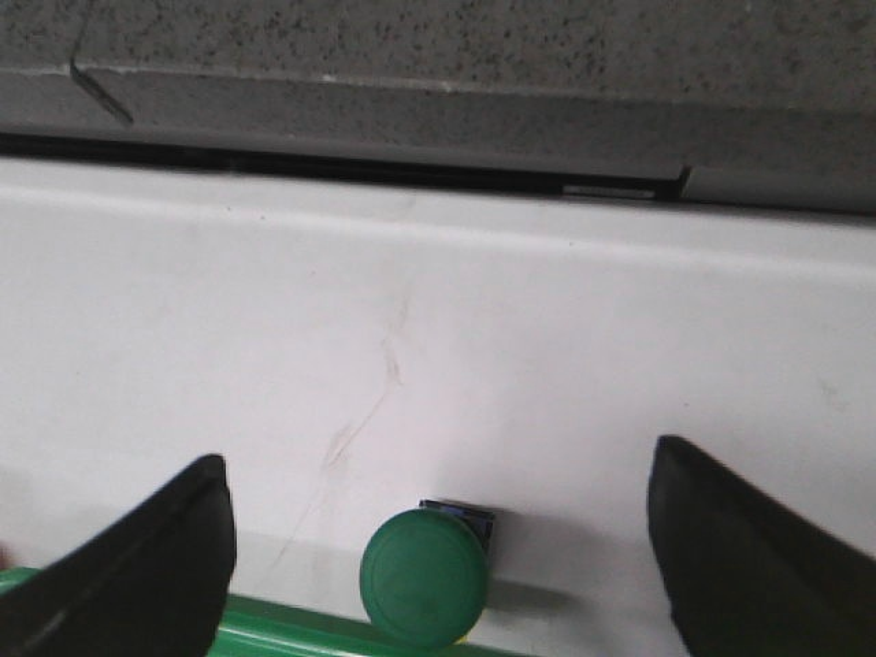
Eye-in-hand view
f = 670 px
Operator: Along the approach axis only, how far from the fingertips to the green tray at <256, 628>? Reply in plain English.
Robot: Measured along the approach axis, the fingertips are short of the green tray at <256, 628> by 9.2 cm.
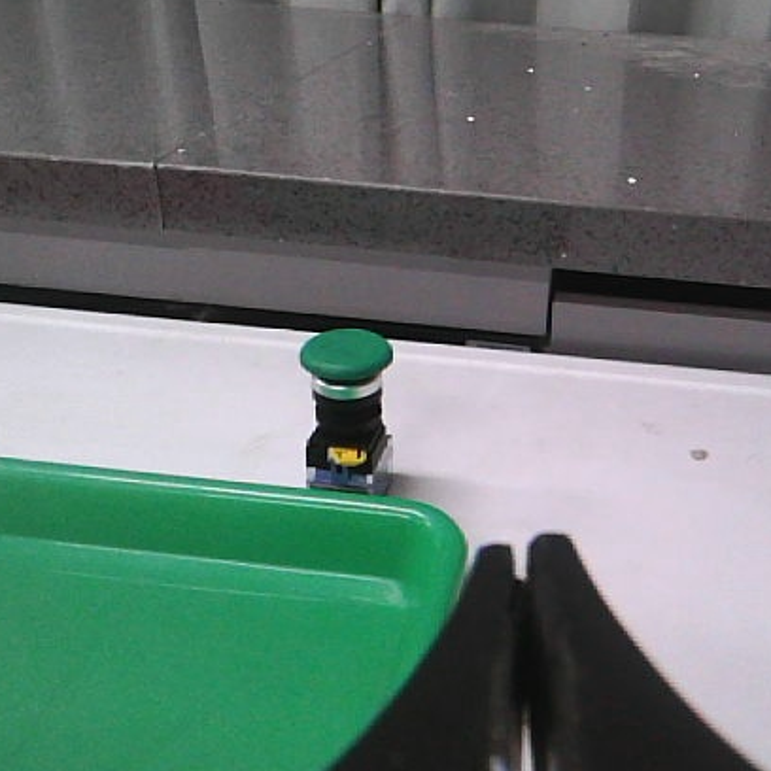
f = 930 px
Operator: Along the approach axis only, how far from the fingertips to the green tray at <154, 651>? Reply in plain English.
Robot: Measured along the approach axis, the fingertips are short of the green tray at <154, 651> by 17.8 cm.
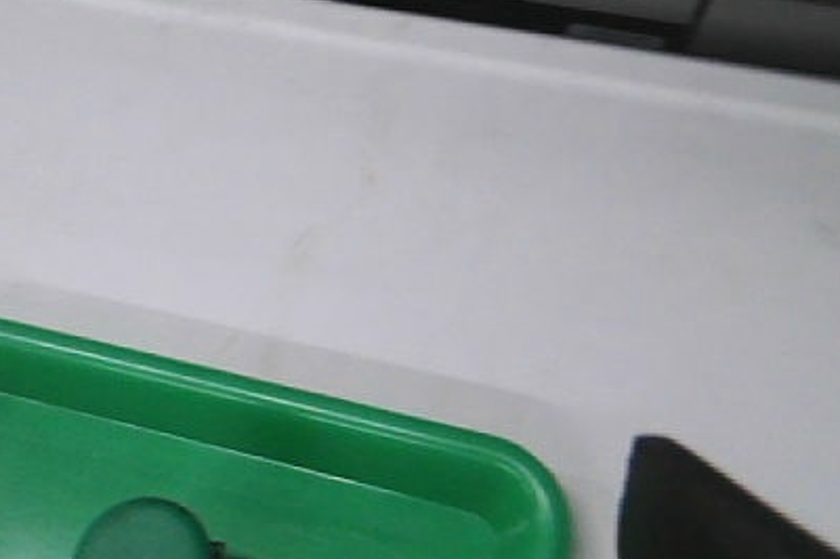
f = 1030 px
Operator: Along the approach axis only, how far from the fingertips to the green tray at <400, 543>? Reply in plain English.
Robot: Measured along the approach axis, the fingertips are short of the green tray at <400, 543> by 19.6 cm.
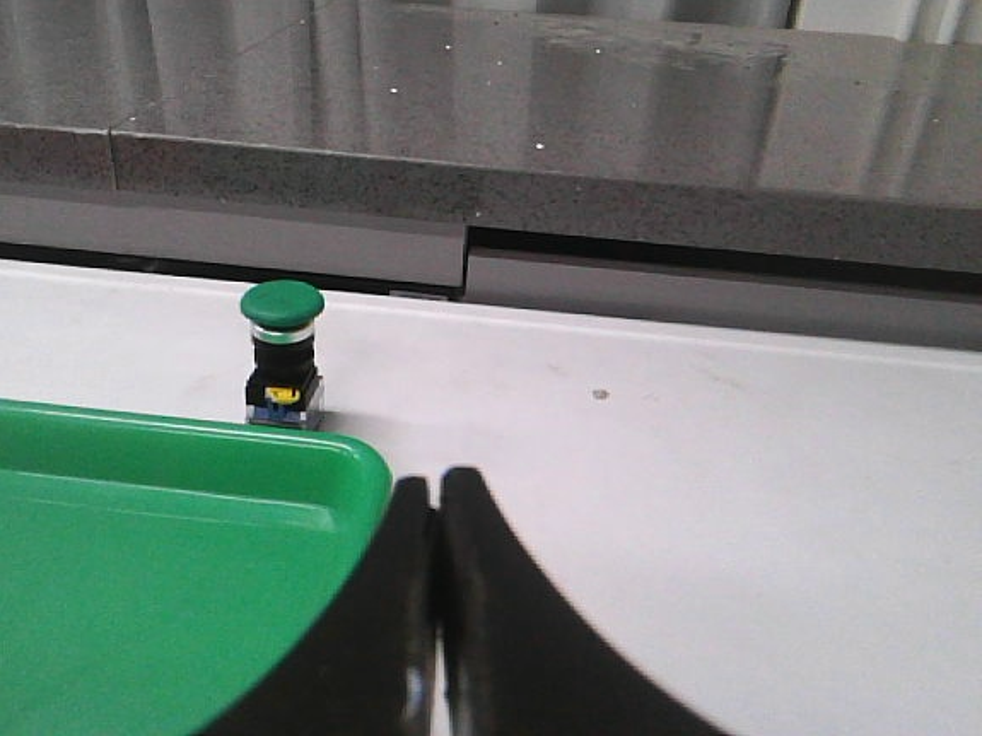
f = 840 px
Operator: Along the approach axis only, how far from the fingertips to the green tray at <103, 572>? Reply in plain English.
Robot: Measured along the approach axis, the fingertips are short of the green tray at <103, 572> by 17.7 cm.
